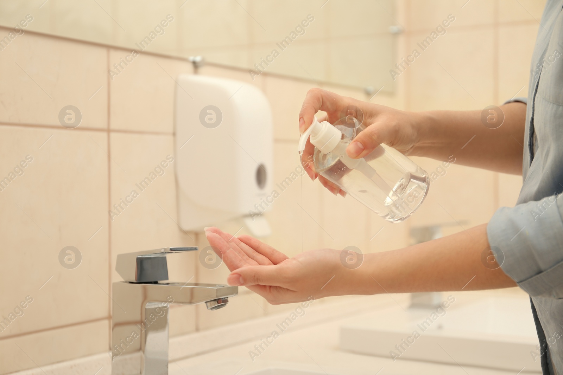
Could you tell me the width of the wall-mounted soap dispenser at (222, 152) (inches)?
The physical width of the wall-mounted soap dispenser at (222, 152) comes out to 5.3 inches.

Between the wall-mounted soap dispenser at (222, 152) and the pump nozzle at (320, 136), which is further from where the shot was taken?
Between the pump nozzle at (320, 136) and the wall-mounted soap dispenser at (222, 152), the object deeper in the scene is the wall-mounted soap dispenser.

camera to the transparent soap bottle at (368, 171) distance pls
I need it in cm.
Seen from the camera, the transparent soap bottle at (368, 171) lies at a depth of 95.5 centimeters.

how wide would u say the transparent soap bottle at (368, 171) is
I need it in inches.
Side to side, the width of the transparent soap bottle at (368, 171) is about 2.7 inches.

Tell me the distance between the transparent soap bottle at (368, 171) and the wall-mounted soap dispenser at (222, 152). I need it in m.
Taking depth into account, the transparent soap bottle at (368, 171) and the wall-mounted soap dispenser at (222, 152) are 0.277 meters apart.

